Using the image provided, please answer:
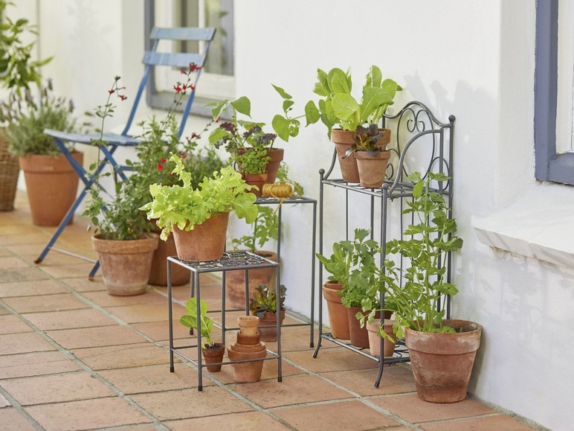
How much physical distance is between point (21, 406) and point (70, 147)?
5285 mm

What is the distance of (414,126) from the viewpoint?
5.55 meters

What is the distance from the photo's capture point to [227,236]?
26.1 ft

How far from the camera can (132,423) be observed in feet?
15.3

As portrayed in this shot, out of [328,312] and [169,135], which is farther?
[169,135]

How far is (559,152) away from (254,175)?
160 cm

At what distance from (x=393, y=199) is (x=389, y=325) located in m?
0.66

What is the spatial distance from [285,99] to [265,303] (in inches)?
41.5

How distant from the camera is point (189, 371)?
5.49 meters

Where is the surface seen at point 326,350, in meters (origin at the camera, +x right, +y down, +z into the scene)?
(0.16, 0.55, 6.00)

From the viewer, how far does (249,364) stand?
17.3ft

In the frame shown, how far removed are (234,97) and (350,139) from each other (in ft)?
9.14

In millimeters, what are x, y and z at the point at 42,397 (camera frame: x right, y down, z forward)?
(-827, 615, 4998)

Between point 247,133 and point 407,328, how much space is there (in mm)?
1451

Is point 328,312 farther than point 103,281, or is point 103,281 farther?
point 103,281

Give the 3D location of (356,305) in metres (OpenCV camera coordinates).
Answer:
(0.26, 0.34, 5.56)

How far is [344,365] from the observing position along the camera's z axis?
568cm

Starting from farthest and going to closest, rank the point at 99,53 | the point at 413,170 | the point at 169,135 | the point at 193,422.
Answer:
the point at 99,53, the point at 169,135, the point at 413,170, the point at 193,422

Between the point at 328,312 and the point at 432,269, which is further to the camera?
the point at 328,312

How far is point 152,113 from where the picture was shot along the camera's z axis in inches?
374

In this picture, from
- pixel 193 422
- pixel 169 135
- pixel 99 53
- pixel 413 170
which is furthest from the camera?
pixel 99 53

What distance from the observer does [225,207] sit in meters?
5.27

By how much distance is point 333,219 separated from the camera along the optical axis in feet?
21.3
